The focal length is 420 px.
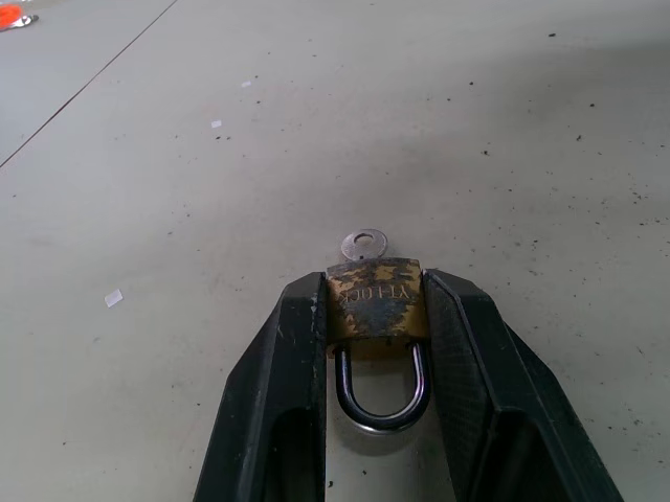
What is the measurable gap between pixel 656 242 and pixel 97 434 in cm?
15.4

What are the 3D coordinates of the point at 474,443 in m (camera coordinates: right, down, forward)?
(0.022, 0.030, 0.064)

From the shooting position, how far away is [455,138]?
5.94 inches

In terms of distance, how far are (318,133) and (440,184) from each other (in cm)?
5.6

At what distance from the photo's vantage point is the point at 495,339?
0.219ft

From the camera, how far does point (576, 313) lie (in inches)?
4.07

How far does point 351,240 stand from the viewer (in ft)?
0.409

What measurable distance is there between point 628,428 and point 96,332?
13.5 centimetres

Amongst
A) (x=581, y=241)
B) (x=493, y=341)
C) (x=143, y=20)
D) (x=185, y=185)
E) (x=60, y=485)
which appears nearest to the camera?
(x=493, y=341)

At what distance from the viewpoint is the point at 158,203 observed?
15.1cm

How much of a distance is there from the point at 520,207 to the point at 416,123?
0.181ft

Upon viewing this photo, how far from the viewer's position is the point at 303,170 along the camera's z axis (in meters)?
0.152

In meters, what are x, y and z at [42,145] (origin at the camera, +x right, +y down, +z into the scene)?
(-0.141, -0.052, 0.197)

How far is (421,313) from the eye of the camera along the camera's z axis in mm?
88

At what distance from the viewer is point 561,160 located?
0.136m

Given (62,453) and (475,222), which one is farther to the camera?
(475,222)

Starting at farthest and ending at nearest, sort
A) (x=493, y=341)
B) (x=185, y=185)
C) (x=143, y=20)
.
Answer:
(x=143, y=20) → (x=185, y=185) → (x=493, y=341)

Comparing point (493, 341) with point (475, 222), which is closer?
point (493, 341)

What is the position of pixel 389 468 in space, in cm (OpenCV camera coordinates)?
(1.2, 4.7, 8.8)

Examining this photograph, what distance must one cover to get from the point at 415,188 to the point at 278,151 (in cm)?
5.7

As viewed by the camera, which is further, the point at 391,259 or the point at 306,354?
the point at 391,259

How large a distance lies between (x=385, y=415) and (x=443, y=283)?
29 millimetres

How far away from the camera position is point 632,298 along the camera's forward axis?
0.103 metres
